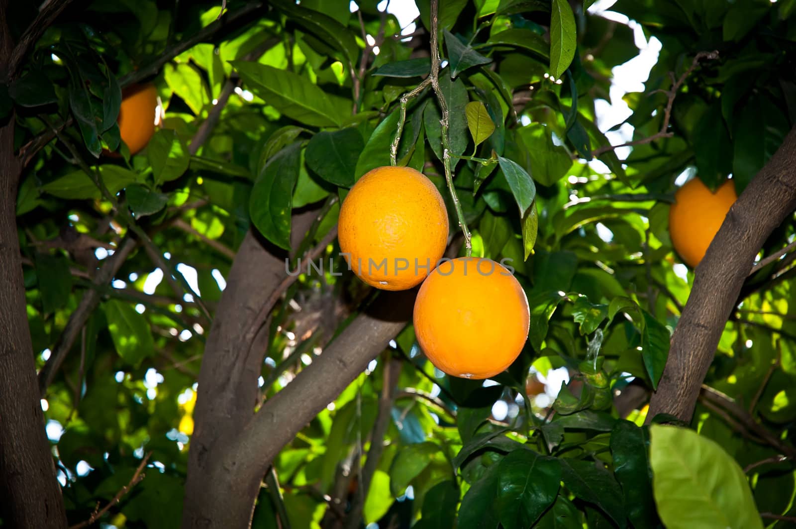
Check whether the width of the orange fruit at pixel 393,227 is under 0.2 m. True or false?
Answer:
true
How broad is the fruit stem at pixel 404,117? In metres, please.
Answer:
I'd put it at 0.004 m.
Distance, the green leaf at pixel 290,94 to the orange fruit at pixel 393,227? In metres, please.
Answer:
Approximately 0.224 m.
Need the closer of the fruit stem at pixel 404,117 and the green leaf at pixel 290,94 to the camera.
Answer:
The fruit stem sits closer.
